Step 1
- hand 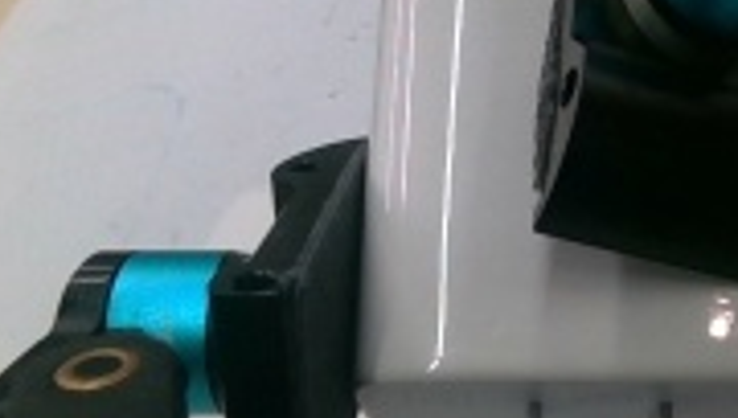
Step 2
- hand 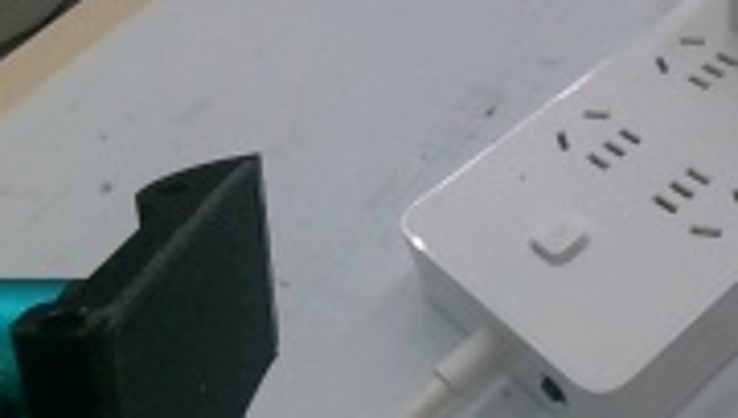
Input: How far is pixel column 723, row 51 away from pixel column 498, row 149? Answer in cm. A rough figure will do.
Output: Approx. 8 centimeters.
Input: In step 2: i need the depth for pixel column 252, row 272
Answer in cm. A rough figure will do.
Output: Approx. 10 centimeters.
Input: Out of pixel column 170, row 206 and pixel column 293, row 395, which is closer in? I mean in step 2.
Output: Pixel column 170, row 206.
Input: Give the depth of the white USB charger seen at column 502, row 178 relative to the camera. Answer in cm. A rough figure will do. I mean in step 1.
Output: Approx. 9 centimeters.
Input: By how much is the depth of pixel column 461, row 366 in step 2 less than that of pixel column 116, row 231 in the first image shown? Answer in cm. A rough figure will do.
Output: 13 centimeters.
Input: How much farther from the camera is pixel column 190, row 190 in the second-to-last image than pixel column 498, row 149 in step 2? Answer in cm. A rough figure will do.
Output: 8 centimeters.
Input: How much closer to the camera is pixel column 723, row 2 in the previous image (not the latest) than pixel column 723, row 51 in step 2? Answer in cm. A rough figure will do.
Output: 18 centimeters.
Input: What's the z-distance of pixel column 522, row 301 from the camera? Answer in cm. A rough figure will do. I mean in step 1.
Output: Approx. 9 centimeters.
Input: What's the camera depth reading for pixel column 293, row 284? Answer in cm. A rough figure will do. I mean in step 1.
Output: Approx. 8 centimeters.
